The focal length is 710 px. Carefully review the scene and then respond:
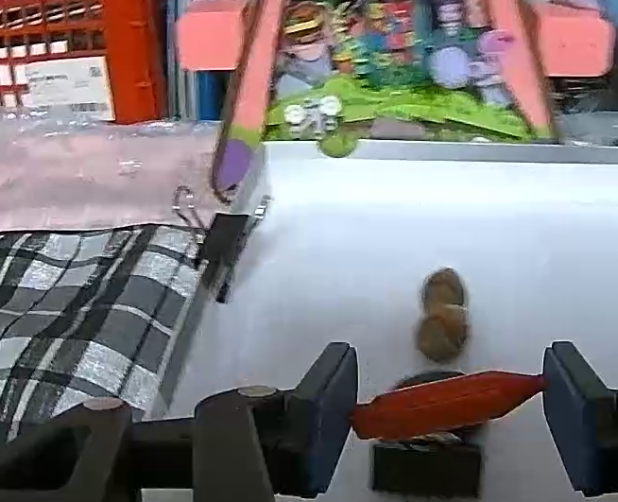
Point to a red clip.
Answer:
(450, 404)

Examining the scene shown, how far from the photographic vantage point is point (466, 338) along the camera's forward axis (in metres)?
0.259

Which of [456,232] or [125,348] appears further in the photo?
[456,232]

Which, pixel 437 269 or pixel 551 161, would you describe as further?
pixel 551 161

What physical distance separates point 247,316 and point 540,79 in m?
0.175

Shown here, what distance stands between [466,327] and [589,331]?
4.9cm

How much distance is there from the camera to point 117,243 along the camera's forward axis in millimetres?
326

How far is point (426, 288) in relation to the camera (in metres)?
0.269

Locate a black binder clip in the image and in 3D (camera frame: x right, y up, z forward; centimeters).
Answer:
[426,464], at (3.3, -6.3, 20.0)

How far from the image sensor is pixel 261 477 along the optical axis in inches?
3.14

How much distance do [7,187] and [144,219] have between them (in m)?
0.100

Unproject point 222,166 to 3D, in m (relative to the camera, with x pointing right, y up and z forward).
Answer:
(-0.045, 0.042, 0.357)

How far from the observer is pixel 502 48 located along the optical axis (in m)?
0.309

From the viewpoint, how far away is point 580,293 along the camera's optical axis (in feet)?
0.901

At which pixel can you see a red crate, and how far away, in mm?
(15, 18), 425 mm

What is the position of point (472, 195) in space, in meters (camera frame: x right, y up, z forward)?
(0.079, 0.027, 0.335)

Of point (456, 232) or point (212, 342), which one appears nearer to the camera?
point (212, 342)

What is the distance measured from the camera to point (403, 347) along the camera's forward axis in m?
0.257

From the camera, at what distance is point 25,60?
432 millimetres

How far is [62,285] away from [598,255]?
23.8 centimetres
